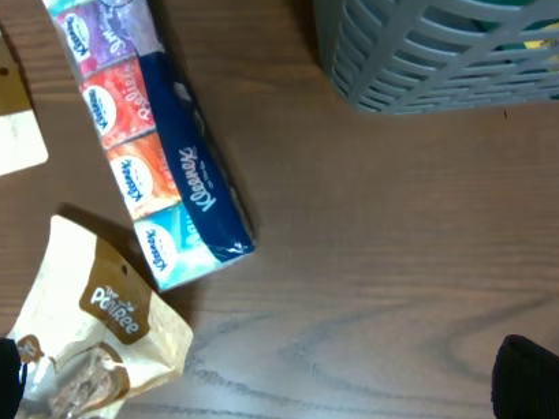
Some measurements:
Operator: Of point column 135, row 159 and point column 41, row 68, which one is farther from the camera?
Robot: point column 41, row 68
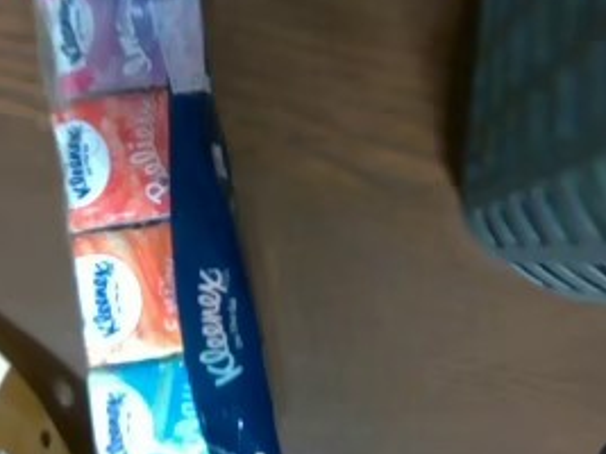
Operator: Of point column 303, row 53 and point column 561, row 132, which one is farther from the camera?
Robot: point column 303, row 53
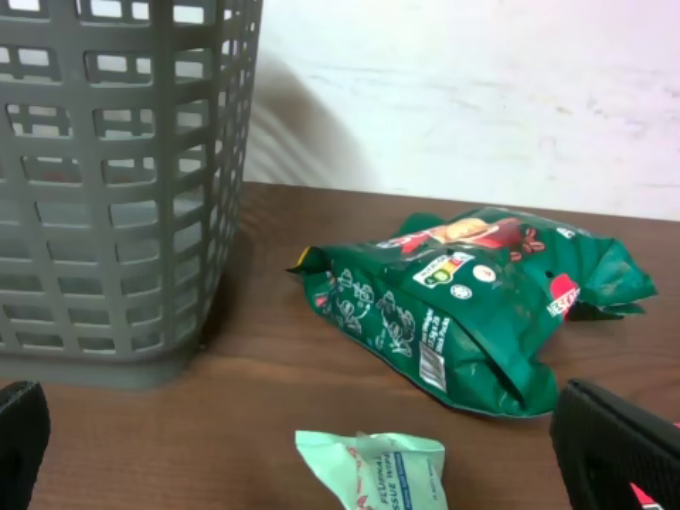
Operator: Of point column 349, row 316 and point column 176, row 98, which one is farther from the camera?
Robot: point column 349, row 316
